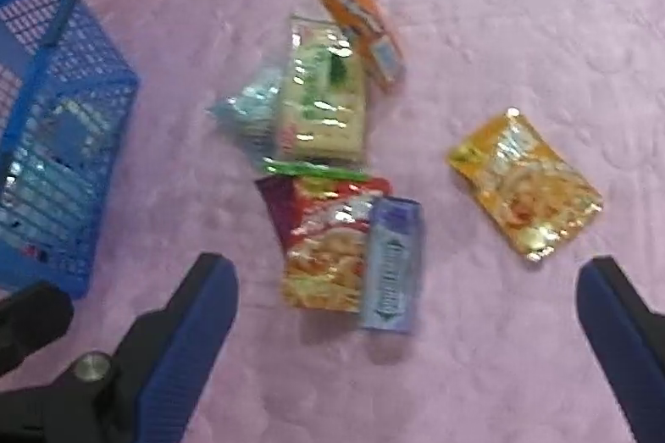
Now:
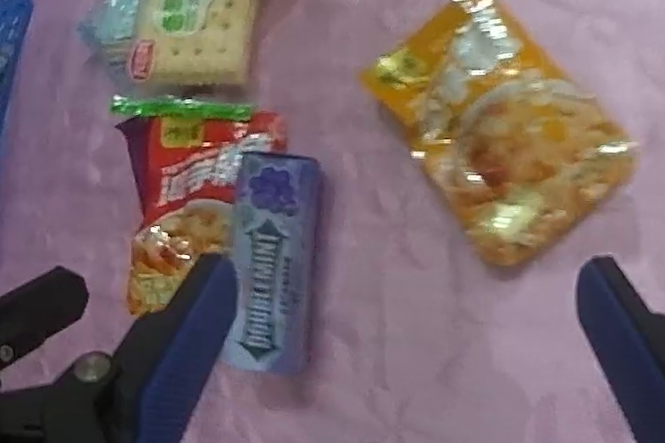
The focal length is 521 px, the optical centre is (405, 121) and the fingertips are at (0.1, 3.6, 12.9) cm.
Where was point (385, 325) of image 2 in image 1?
[460, 303]
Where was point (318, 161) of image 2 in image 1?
[420, 205]
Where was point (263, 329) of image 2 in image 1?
[391, 302]
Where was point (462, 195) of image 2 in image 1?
[508, 224]
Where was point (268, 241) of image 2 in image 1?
[395, 249]
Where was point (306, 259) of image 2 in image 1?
[413, 262]
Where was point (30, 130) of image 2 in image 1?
[149, 181]
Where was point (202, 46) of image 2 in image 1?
[331, 132]
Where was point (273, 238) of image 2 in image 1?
[397, 247]
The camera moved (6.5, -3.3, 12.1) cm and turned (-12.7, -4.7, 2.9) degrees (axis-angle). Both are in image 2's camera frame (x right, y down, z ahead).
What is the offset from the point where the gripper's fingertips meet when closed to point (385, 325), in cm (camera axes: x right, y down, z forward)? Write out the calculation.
Match in image 1: (460, 303)
Lens distortion: small
Corrected for the turn = (460, 303) rotated by (12.7, 4.7, -2.9) degrees = (506, 178)
Disparity in y = 178 − 325 = -147 px
Pixels from centre = 178 − 121 = 57 px
Depth = (focal length × move down − pixels from centre × move ahead) / disparity = (521 × (-3.3) − 57 × 12.1) / (-147) = (-1719.3 − 689.7) / (-147) = -2409 / (-147) = 16.4 cm
Right of the camera ≈ -0.7 cm
Down from the camera ≈ 6.8 cm
From the fingertips = (right, down, depth) − fingertips = (-0.7, 6.8, 16.4) − (0.1, 3.6, 12.9) = (-0.8, 3.2, 3.5) cm
If I closed now, would that point be between the fingertips? no
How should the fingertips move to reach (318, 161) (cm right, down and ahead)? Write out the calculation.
Match in image 1: (420, 205)
Lens distortion: small
Corrected for the turn = (420, 205) rotated by (12.7, 4.7, -2.9) degrees = (464, 87)
Disparity in x = 464 − 318 = 146 px
Pixels from centre = 464 − 405 = 59 px
Depth = (focal length × move right − pixels from centre × move ahead) / disparity = (521 × 6.5 − 59 × 12.1) / 146 = (3386.5 − 713.9) / 146 = 2672.6 / 146 = 18.3 cm
Right of the camera = (x − centre x) × depth / focal length = (318 − 405) × 18.3 / 521 = -3.1 cm
Down from the camera = (y − centre y) × depth / focal length = (161 − 121) × 18.3 / 521 = 1.4 cm
From the fingertips = (right, down, depth) − fingertips = (-3.1, 1.4, 18.3) − (0.1, 3.6, 12.9) = (-3.2, -2.2, 5.4) cm
If I closed now, would that point be between the fingertips? no
